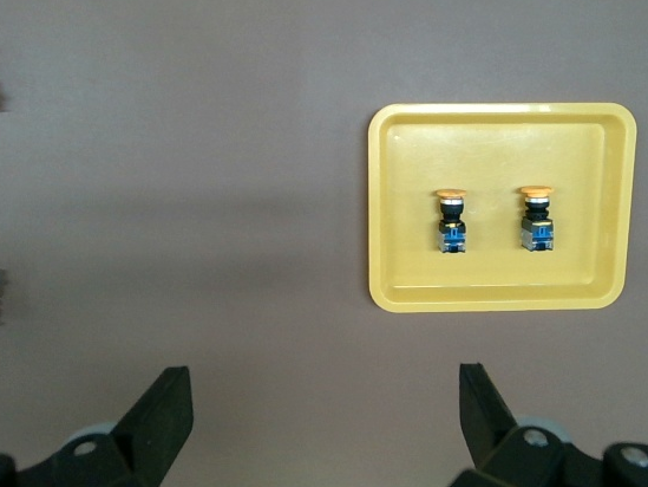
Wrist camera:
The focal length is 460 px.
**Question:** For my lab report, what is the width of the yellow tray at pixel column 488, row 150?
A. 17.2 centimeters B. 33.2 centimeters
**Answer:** B.

